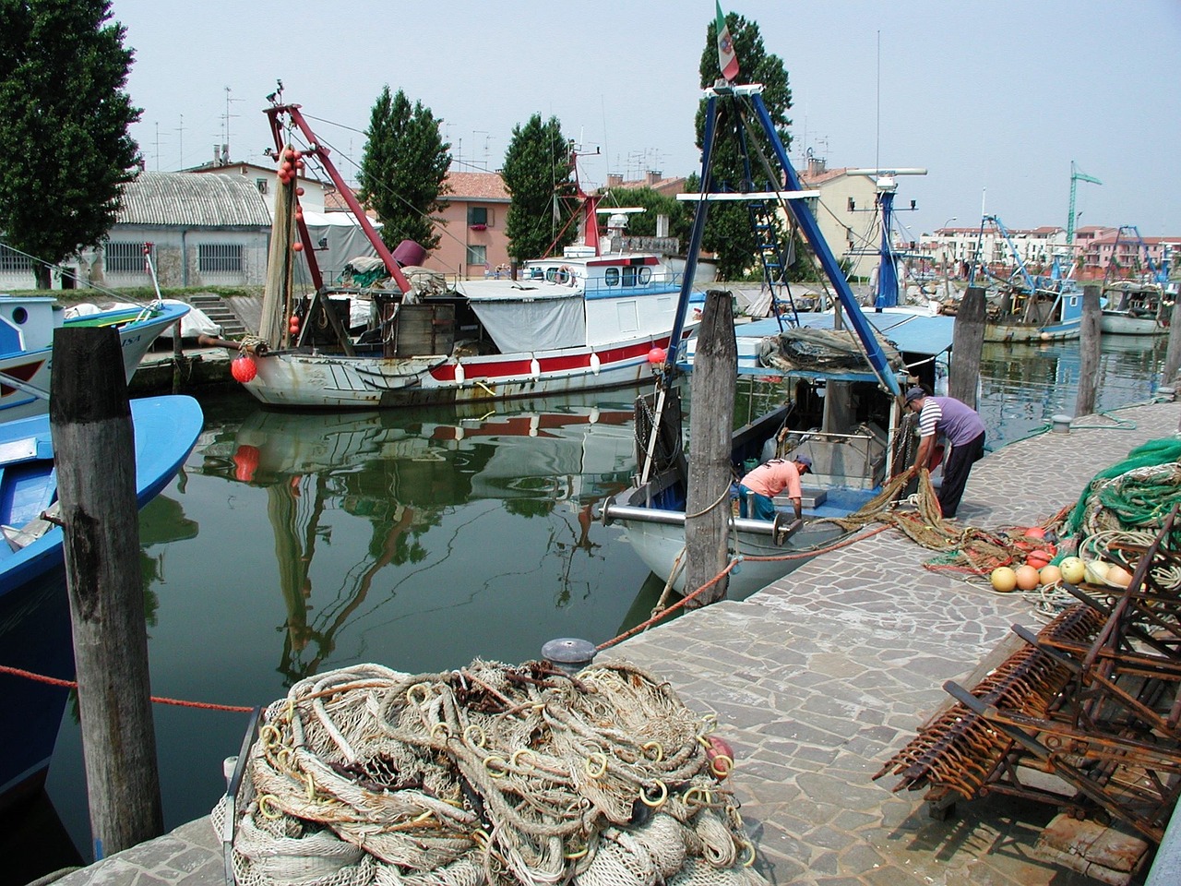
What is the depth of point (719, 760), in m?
3.799
